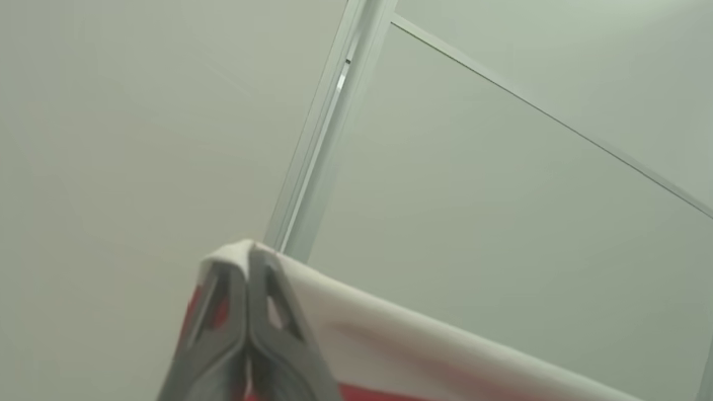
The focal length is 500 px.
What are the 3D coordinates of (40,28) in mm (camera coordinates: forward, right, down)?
(544, -376, -210)

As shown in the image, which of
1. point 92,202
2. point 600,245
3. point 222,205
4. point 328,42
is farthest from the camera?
point 600,245

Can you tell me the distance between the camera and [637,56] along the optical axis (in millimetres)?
1020

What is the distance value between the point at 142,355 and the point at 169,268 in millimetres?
119

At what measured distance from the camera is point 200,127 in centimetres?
64.6

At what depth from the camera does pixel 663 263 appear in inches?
41.92

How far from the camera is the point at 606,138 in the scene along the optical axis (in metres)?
0.97

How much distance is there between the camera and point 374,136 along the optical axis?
29.45 inches

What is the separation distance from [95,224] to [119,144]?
0.11 meters

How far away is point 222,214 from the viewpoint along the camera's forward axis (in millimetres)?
659

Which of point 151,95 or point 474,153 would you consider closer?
point 151,95

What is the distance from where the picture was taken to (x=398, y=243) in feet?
2.50

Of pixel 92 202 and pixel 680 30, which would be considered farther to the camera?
pixel 680 30

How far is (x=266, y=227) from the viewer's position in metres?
0.68

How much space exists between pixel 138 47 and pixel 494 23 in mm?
555

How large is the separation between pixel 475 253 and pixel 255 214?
36.3 cm

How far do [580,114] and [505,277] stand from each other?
1.036ft

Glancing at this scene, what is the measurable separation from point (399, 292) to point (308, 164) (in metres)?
0.23

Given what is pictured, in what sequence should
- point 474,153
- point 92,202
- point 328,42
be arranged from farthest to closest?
point 474,153 → point 328,42 → point 92,202

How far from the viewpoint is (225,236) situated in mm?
656

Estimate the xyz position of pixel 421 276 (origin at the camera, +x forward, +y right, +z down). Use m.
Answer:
(0.780, 0.096, 0.117)

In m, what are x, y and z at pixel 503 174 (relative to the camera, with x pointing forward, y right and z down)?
(0.868, 0.233, -0.040)

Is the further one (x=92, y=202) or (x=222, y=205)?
(x=222, y=205)
